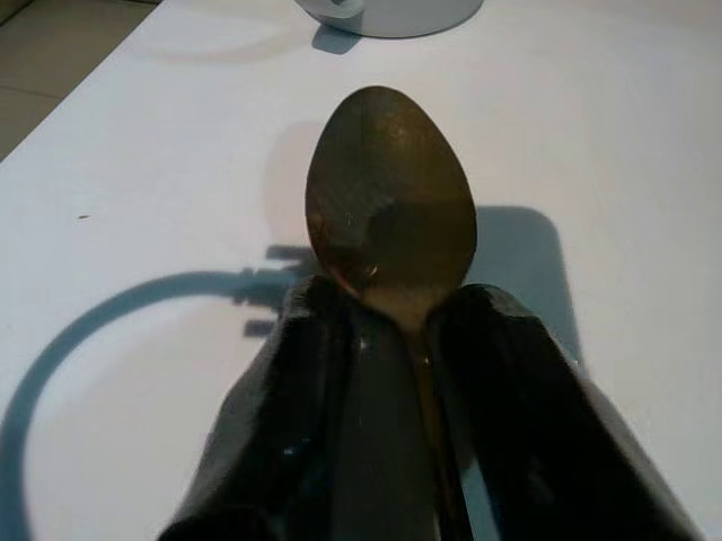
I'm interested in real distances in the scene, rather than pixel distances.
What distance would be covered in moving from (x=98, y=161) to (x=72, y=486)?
0.087 meters

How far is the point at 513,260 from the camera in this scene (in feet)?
0.346

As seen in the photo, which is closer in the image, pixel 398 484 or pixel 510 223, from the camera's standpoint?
pixel 398 484

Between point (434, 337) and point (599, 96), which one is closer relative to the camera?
point (434, 337)

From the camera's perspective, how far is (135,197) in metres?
0.123

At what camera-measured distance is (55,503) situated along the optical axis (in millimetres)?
82

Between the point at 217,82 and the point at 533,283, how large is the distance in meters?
0.116

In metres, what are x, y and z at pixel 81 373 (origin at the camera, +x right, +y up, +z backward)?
(-0.058, -0.022, -0.095)

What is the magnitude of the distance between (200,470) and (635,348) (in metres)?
0.088

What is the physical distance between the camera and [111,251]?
113 millimetres

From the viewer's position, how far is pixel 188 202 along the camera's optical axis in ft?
0.396

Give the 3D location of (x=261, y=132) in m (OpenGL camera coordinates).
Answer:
(-0.028, 0.038, -0.130)

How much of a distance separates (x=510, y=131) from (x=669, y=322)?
6.2 cm

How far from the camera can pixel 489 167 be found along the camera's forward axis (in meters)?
0.117

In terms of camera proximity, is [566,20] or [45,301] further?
[566,20]

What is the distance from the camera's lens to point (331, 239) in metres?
0.116

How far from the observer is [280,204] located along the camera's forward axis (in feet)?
0.377
